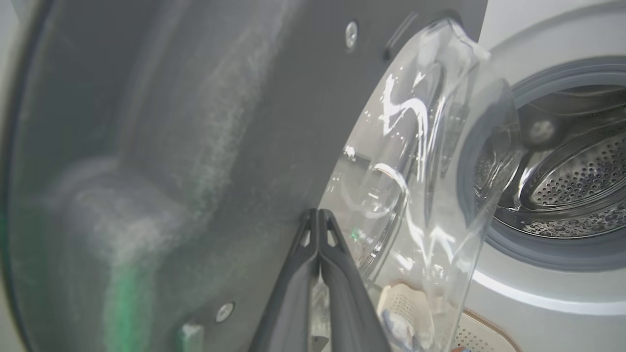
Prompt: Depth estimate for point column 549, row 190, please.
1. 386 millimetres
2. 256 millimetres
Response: 1.

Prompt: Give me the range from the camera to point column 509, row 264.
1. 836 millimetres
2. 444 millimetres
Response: 2.

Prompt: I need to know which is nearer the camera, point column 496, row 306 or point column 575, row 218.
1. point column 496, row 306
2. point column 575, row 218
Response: 2.

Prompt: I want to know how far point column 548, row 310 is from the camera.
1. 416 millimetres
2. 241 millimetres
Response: 1.

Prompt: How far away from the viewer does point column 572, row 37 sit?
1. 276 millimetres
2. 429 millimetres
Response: 1.

